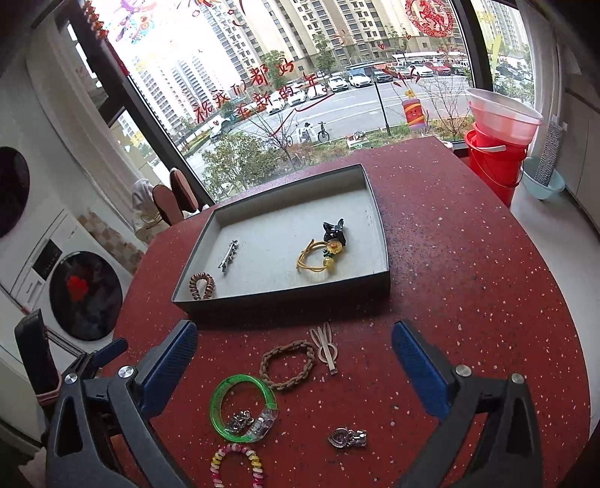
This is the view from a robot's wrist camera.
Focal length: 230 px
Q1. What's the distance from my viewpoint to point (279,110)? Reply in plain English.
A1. Point (279,110) sits about 37.3 inches away.

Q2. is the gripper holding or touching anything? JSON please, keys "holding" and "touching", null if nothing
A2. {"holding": null, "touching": null}

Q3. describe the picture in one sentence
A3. A two-jawed gripper is over a speckled red table with bracelets and small metal accessories on it, some of them in a shallow open box, in front of a window looking onto a car park and apartment blocks.

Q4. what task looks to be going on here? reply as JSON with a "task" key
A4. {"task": "sorting small jewellery and hair accessories between the table and a shallow box"}

